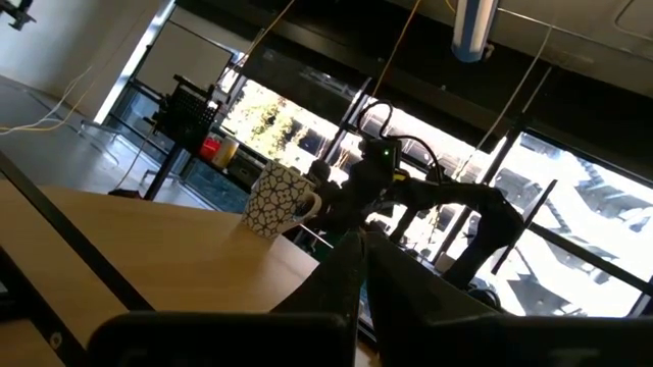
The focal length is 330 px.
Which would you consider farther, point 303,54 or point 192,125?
point 303,54

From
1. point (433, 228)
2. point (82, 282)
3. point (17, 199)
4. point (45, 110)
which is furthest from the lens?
point (45, 110)

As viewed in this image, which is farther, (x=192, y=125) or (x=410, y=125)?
(x=410, y=125)

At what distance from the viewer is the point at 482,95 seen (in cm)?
294.2

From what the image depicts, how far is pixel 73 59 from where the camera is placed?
11.414 feet

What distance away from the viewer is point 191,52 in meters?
3.702

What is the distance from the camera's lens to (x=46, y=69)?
3.372 metres

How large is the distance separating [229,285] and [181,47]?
4.153 meters

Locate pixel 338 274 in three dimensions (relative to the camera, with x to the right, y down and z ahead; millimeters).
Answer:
(2, 20, 74)

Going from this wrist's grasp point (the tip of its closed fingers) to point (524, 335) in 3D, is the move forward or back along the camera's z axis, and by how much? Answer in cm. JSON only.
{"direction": "back", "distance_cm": 7.5}

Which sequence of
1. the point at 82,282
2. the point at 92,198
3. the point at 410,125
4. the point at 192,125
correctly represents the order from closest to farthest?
the point at 82,282 → the point at 92,198 → the point at 192,125 → the point at 410,125

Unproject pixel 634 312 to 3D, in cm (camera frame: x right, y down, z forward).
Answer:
(244.4, 100.9, 263.0)

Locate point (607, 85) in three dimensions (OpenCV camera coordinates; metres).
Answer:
(2.290, -0.840, 2.693)

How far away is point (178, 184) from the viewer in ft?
11.469

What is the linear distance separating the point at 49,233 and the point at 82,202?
0.071 metres

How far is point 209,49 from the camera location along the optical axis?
3653 millimetres

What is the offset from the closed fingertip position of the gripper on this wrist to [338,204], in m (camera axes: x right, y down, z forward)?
(0.004, 0.009, 0.430)

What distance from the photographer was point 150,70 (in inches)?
149.34

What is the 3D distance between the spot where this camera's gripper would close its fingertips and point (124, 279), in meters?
0.185

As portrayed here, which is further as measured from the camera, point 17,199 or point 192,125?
point 192,125

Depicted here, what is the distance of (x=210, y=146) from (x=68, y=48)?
263.0 cm

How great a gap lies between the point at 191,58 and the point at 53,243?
4027mm

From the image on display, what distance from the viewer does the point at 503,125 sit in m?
2.931

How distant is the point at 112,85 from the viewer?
3638 mm

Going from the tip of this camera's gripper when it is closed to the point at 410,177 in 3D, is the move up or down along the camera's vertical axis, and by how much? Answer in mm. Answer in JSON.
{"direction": "up", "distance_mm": 36}

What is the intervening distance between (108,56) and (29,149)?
5.388 ft

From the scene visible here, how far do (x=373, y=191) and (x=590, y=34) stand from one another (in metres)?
2.790
